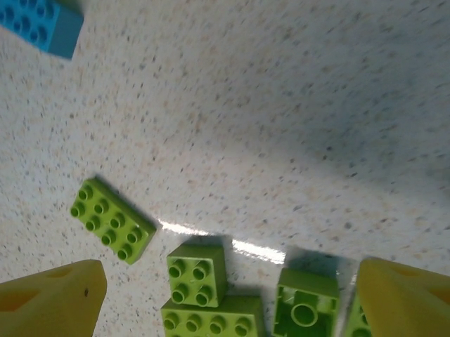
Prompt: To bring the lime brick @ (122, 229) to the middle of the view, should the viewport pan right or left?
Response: left

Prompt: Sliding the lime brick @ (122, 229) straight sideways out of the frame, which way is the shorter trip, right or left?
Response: left

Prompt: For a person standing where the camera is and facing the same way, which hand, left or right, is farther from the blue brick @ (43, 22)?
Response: right

